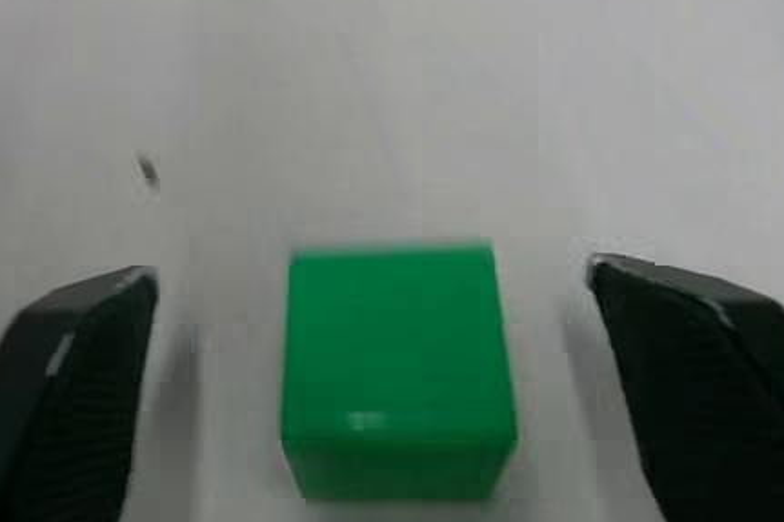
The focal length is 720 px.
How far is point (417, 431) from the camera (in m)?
0.086
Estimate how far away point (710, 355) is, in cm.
7.4
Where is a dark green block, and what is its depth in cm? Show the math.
Location: (397, 370)
Opposite edges: (282, 372), (510, 372)
Span in pixels = 510 - 282 = 228 px
Actual span ≈ 2.9 cm
Depth = focal length · actual span / span in pixels = 720 · 2.9 / 228 = 9.2 cm
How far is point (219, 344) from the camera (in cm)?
12.8
